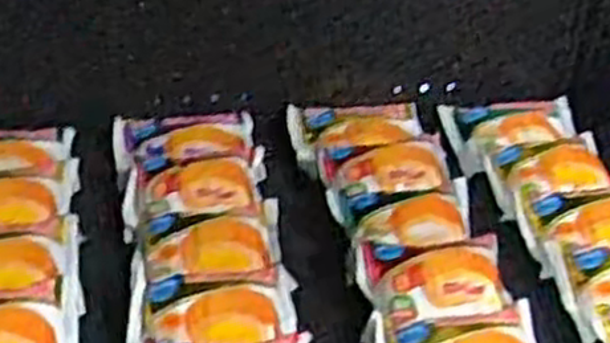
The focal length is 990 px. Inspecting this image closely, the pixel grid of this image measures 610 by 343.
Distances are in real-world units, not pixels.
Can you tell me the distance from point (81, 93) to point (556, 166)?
375 millimetres

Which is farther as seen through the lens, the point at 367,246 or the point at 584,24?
the point at 584,24

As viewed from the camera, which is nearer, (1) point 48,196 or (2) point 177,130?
(1) point 48,196

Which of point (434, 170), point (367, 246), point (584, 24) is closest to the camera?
point (367, 246)

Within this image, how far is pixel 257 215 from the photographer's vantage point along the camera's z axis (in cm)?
68.1

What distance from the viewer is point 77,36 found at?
0.78 meters

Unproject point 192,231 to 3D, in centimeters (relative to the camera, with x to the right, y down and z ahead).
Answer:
(-7.5, 4.0, 66.1)

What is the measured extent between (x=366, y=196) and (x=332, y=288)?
7.9cm

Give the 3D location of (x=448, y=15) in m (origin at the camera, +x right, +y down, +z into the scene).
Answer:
(0.119, -0.130, 0.832)

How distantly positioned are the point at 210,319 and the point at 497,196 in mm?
269

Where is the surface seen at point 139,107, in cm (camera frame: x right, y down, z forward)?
(-13.4, -5.2, 79.4)

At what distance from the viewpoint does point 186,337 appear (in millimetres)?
591

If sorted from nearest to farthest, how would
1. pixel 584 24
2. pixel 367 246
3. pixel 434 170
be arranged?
pixel 367 246 < pixel 434 170 < pixel 584 24

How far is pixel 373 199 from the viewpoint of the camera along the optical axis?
0.69m

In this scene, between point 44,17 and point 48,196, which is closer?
point 48,196

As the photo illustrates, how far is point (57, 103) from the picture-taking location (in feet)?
2.56

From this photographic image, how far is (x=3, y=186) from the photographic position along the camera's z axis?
0.67 metres

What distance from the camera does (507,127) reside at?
807mm

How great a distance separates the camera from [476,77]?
0.84 m

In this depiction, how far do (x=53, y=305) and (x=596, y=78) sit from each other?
0.49 metres

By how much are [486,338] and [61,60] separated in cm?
40.0

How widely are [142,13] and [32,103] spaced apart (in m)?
0.11

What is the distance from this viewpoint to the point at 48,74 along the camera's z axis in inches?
30.59
